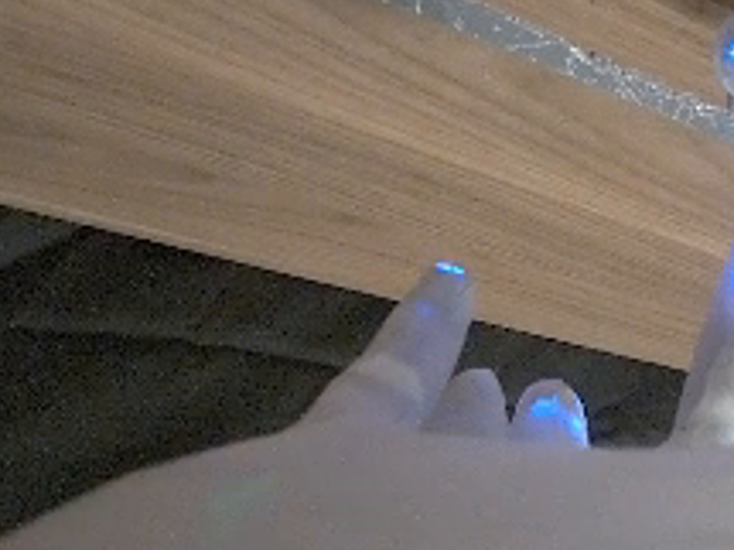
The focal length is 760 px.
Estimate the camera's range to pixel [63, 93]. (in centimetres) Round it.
~42 centimetres.
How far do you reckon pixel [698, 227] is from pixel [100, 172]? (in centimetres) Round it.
~32 centimetres.
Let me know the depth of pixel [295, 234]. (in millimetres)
~495 millimetres.
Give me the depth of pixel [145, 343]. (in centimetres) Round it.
~52 centimetres.
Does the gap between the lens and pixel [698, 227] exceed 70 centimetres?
No.
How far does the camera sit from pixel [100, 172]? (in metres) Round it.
~0.47 metres.
